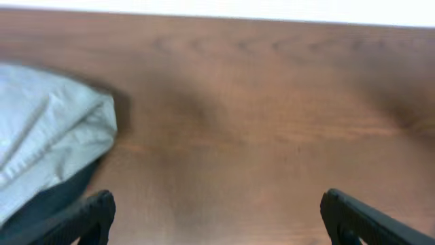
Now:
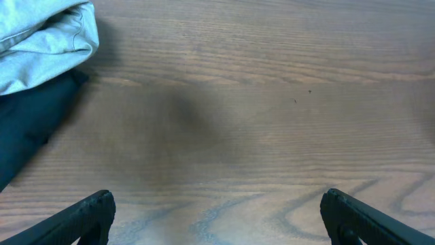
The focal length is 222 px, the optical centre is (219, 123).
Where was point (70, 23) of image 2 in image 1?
[94, 115]
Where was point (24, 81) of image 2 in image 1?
[60, 176]
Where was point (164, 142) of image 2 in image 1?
[171, 204]
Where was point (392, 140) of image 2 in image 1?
[373, 194]
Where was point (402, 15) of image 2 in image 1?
[383, 70]
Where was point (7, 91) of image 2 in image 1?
[47, 186]
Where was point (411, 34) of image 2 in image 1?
[391, 88]
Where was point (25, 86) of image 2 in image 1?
[61, 180]
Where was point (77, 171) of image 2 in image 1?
hidden
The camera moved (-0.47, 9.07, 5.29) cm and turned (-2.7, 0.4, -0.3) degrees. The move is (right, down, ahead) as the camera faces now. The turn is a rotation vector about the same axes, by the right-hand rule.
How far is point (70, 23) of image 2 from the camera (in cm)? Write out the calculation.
In image 1: (94, 115)
Lens distortion: small
Without the rotation = (94, 115) rotated by (2.7, -0.4, 0.3) degrees = (92, 104)
Disparity in y = 104 − 23 = 81 px
Pixels from centre = 104 − 123 = -19 px
Depth = (focal length × move down − pixels from centre × move ahead) / disparity = (222 × 9.07 − (-19) × 5.29) / 81 = (2013.54 − (-100.51)) / 81 = 2114.05 / 81 = 26.1 cm
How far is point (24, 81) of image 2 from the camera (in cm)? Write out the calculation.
In image 1: (60, 176)
Lens distortion: small
Without the rotation = (60, 176) rotated by (2.7, -0.4, 0.3) degrees = (59, 164)
Disparity in y = 164 − 81 = 83 px
Pixels from centre = 164 − 123 = 41 px
Depth = (focal length × move down − pixels from centre × move ahead) / disparity = (222 × 9.07 − 41 × 5.29) / 83 = (2013.54 − 216.89) / 83 = 1796.65 / 83 = 21.6 cm
